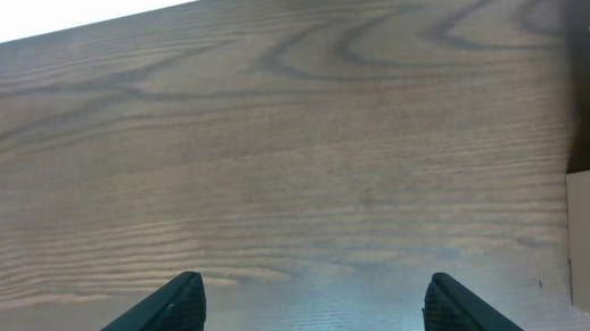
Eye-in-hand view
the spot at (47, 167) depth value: 19 inches
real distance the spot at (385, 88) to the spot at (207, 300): 12 inches
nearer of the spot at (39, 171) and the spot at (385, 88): The spot at (385, 88)
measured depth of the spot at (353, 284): 16 inches
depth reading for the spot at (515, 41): 16 inches
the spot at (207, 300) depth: 17 inches
